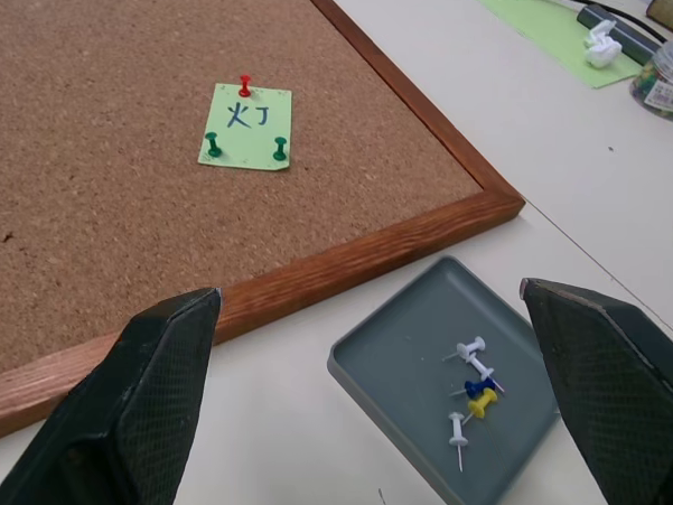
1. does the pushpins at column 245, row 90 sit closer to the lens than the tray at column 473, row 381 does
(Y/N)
N.
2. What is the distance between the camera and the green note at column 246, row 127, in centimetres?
26.2 cm.
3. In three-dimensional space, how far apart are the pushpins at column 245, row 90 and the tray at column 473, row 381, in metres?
0.215 m.
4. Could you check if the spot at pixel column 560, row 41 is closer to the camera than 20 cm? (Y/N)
N.
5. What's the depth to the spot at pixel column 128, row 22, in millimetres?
301 mm.
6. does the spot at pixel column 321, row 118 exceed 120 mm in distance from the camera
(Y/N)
Y.
